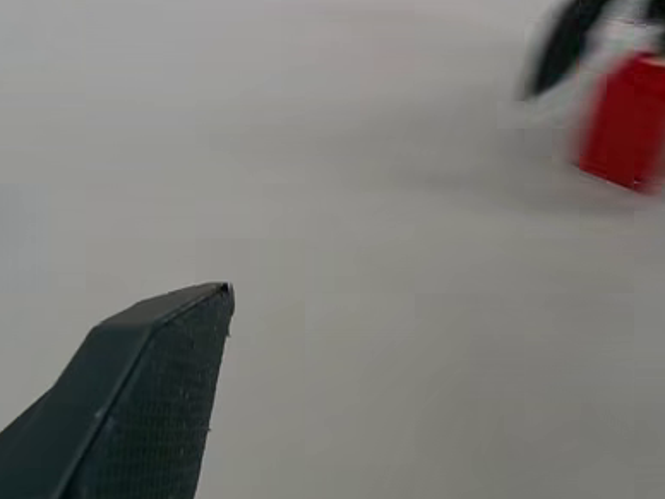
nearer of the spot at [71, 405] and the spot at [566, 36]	The spot at [71, 405].
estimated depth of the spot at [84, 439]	6.3 cm.
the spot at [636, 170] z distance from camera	24.3 cm.
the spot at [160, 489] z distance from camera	7.4 cm.
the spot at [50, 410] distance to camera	6.7 cm.
